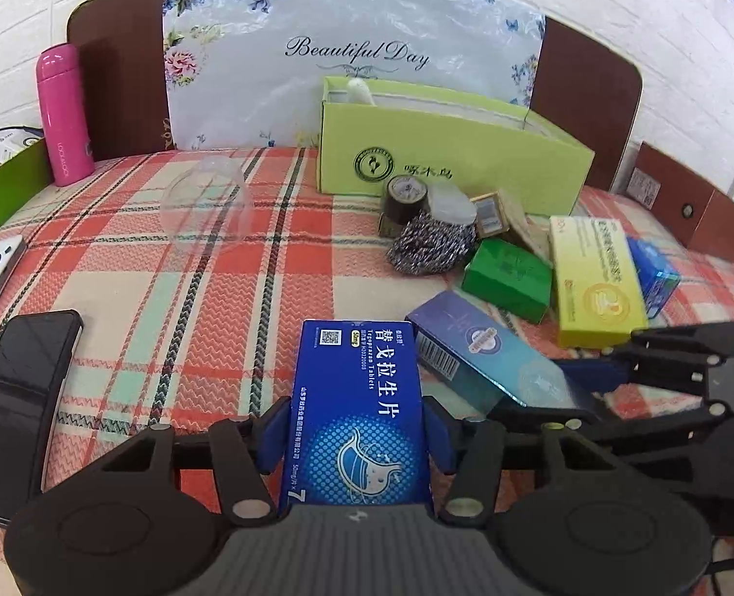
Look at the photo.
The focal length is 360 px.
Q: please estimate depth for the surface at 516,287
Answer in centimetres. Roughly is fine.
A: 22
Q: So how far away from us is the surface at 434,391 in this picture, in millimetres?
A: 180
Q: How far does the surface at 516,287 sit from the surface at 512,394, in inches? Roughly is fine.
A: 4
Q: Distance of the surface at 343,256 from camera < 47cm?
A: yep
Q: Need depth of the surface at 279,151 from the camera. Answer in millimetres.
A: 403
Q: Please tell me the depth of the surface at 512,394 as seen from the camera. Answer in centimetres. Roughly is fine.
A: 15
